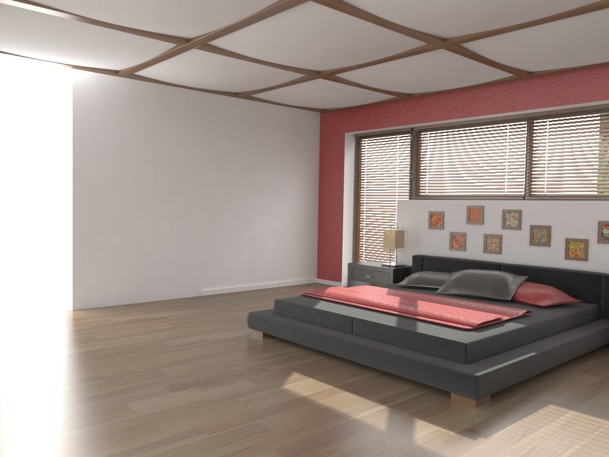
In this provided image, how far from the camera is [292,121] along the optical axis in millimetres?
7204

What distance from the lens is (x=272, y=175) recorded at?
7014 mm

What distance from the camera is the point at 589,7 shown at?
3255mm

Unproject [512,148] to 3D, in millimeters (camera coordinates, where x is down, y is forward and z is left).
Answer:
(-841, 5588, -2196)

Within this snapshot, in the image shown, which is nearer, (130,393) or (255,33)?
(130,393)

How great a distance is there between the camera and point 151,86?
5.84 m

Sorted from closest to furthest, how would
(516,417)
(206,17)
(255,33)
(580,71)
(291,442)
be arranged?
(291,442), (516,417), (206,17), (255,33), (580,71)

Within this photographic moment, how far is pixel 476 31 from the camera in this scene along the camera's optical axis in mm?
3764

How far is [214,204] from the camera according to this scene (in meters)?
6.44

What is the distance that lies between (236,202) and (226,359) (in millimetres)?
3148

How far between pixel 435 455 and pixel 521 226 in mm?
3424

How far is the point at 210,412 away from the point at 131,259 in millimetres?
3327

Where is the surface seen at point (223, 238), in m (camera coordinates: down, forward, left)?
(0.13, 6.55, 1.00)

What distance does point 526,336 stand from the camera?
3.64m

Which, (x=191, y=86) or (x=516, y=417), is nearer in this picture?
(x=516, y=417)

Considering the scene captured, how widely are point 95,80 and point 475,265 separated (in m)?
4.34

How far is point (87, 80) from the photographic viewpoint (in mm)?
5379

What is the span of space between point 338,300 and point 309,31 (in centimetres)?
211

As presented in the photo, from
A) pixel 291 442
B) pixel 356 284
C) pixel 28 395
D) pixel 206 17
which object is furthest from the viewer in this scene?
pixel 356 284

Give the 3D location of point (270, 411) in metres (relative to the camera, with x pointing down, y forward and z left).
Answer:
(0.99, 2.85, 0.19)

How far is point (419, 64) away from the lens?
15.1 ft

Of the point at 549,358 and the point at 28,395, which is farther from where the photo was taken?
the point at 549,358

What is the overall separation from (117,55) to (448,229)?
12.4 feet
